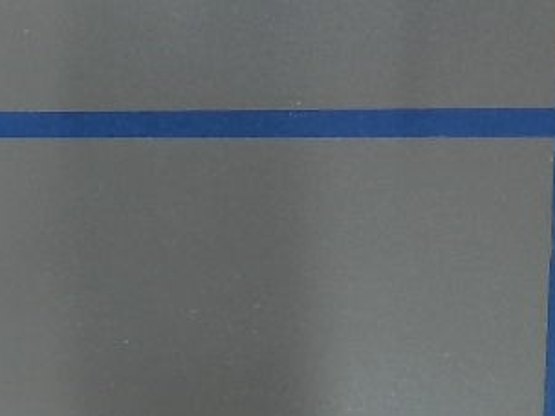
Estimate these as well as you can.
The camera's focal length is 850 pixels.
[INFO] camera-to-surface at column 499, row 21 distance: 30.9 centimeters.
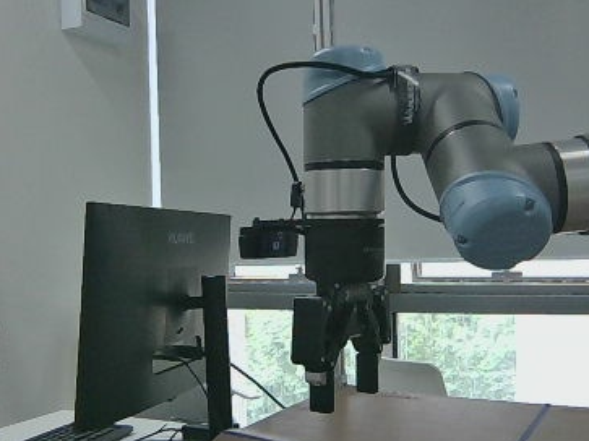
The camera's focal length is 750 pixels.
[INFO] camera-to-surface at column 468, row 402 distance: 128.2 centimeters.
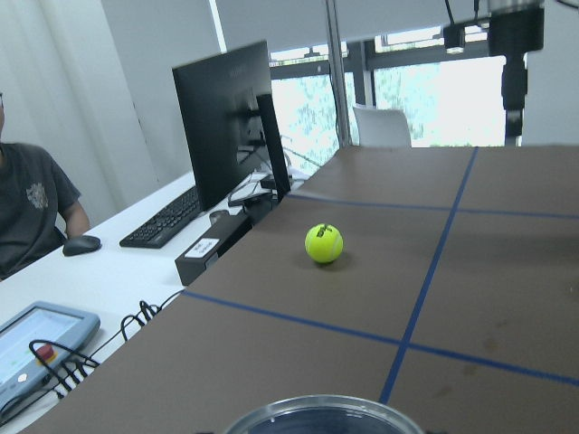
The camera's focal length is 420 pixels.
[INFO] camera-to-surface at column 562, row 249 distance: 68.2 centimeters.
